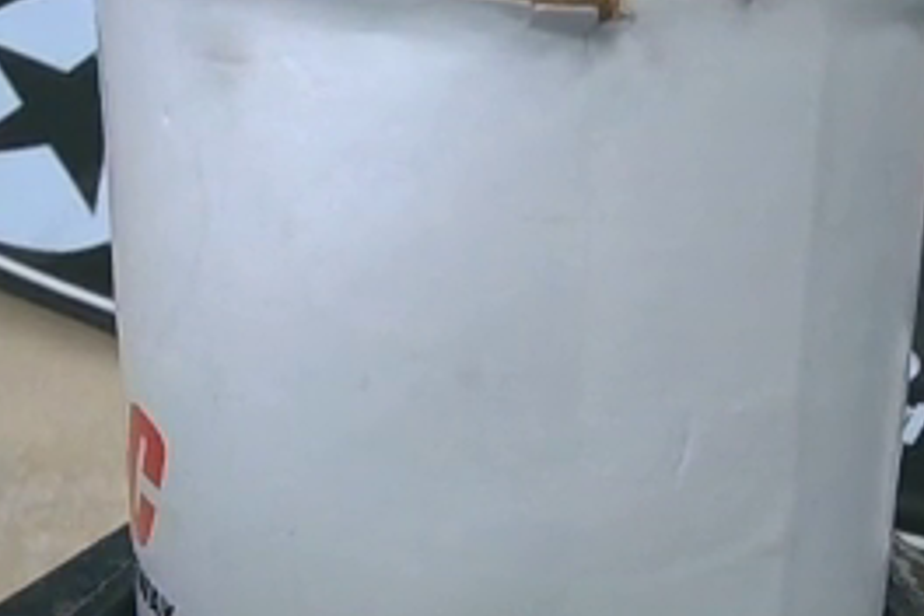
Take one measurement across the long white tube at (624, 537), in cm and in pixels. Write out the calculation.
Actual span ~ 5.6 cm
Edges: (134, 537), (890, 537)
Apparent span = 890 - 134 = 756 px
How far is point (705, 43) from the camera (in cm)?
7.8
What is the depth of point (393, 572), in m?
0.08
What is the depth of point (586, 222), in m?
0.08
